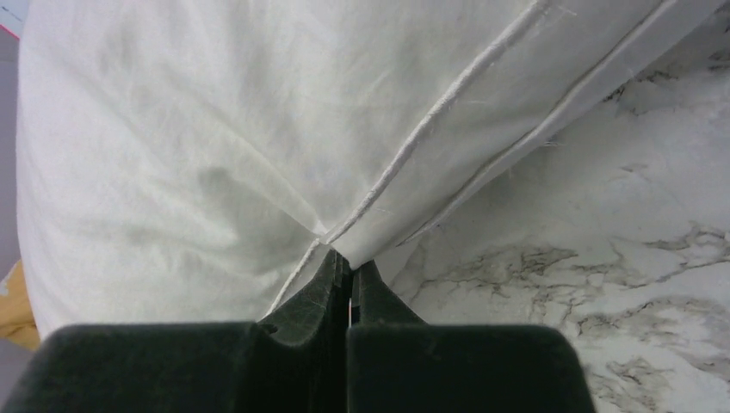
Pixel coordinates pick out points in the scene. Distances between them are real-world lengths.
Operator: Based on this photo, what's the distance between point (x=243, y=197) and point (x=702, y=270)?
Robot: roughly 263 mm
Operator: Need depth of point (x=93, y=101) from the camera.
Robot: roughly 188 mm
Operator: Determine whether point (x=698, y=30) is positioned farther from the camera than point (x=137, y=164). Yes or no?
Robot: yes
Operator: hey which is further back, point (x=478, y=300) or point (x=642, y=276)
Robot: point (x=478, y=300)
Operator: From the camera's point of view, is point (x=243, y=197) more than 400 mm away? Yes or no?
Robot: no
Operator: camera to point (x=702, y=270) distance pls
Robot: roughly 220 mm
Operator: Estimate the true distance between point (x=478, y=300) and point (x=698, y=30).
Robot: roughly 228 mm
